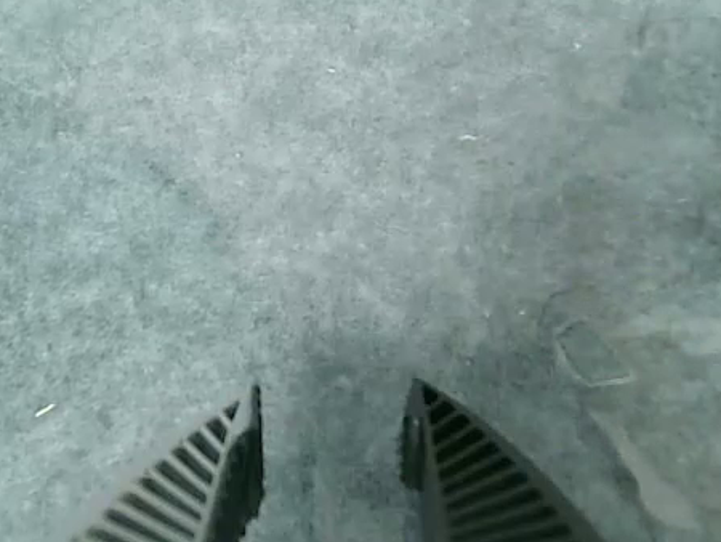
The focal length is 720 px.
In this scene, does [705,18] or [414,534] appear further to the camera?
[705,18]

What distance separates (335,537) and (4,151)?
0.380ft

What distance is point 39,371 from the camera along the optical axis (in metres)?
0.15

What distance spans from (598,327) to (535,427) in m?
0.02

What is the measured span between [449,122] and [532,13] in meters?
0.03

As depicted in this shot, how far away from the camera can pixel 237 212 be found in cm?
16.1

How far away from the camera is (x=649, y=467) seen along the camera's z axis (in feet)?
0.47

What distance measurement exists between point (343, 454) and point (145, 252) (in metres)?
0.06

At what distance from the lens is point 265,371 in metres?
0.15

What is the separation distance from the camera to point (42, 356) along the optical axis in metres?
0.15

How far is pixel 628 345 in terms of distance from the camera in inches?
5.91

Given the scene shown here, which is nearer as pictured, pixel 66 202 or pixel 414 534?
pixel 414 534

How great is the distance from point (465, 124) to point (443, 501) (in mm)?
99

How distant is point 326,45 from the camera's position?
0.567ft

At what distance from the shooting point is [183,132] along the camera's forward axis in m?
0.17

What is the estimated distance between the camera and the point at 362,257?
0.16 m

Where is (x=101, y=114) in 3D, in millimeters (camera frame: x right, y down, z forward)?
(-61, -37, 169)

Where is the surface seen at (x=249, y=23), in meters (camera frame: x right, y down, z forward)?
(-0.027, -0.060, 0.175)

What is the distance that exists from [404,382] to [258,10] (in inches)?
3.79

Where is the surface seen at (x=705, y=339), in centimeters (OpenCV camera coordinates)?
(6.9, 1.4, 15.0)
